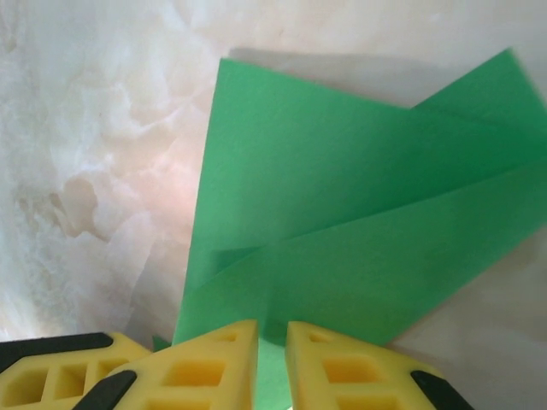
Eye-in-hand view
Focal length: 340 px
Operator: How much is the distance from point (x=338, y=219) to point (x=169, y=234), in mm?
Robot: 61 mm
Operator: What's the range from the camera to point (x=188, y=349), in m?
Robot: Maybe 0.072 m.
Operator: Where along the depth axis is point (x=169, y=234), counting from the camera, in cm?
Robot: 11.2 cm, roughly.
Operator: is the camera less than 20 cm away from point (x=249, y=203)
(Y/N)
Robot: Y
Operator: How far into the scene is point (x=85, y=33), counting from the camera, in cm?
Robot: Looks like 11.5 cm.
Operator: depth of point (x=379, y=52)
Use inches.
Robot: It's about 2.6 in away.
